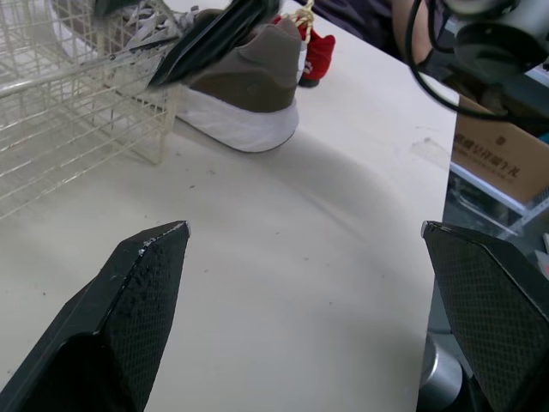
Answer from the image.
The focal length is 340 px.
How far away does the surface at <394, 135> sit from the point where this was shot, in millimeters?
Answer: 422 millimeters.
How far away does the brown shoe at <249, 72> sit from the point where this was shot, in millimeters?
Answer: 266 millimeters.
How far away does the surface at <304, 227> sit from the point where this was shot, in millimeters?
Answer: 261 millimeters.
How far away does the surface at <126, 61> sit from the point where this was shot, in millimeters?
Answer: 190 millimeters.
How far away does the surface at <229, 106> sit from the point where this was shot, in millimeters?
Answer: 292 millimeters.
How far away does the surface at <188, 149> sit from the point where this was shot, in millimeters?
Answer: 270 millimeters.
